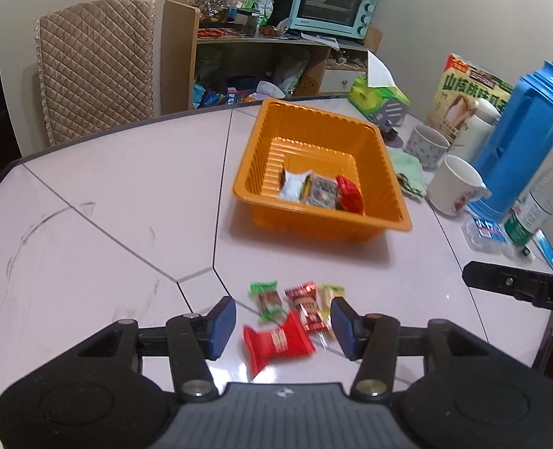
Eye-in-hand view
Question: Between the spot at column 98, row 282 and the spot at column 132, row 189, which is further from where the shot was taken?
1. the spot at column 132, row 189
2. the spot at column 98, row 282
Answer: 1. the spot at column 132, row 189

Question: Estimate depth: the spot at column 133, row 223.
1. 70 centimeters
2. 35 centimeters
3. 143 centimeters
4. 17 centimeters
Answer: 2. 35 centimeters

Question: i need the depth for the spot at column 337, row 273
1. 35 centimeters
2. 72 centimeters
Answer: 1. 35 centimeters

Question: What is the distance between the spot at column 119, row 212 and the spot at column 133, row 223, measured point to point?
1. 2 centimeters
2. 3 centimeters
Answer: 2. 3 centimeters

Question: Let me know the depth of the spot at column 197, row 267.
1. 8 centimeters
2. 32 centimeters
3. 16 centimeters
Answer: 2. 32 centimeters

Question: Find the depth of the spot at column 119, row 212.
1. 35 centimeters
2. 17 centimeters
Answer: 1. 35 centimeters

